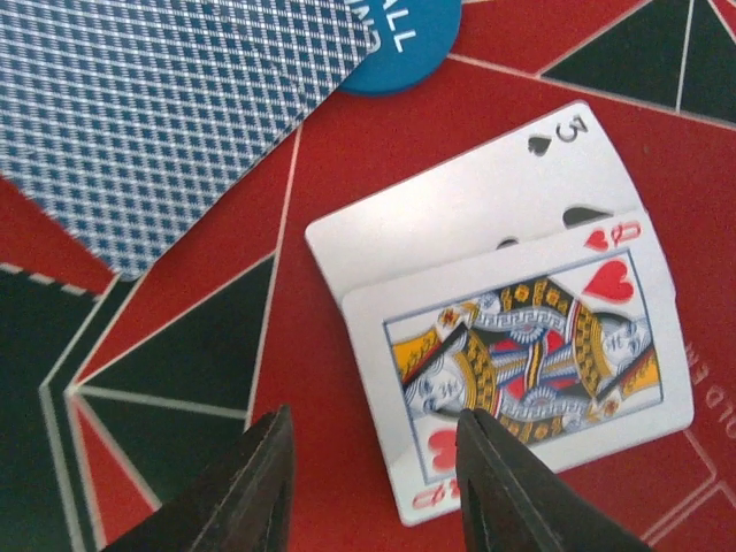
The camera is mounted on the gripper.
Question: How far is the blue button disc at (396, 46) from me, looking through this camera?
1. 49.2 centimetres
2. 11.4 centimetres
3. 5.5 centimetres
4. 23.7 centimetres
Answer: 2

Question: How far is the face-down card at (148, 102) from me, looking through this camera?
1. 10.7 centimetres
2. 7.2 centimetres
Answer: 1

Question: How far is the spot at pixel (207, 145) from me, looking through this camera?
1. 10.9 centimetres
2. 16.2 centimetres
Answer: 1

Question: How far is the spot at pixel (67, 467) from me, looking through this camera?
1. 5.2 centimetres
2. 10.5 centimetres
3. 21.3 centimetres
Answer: 2

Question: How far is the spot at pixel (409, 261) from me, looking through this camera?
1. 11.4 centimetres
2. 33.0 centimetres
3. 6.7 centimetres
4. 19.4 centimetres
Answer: 1

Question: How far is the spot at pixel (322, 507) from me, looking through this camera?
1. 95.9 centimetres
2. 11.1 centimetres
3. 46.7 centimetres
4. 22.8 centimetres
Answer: 2

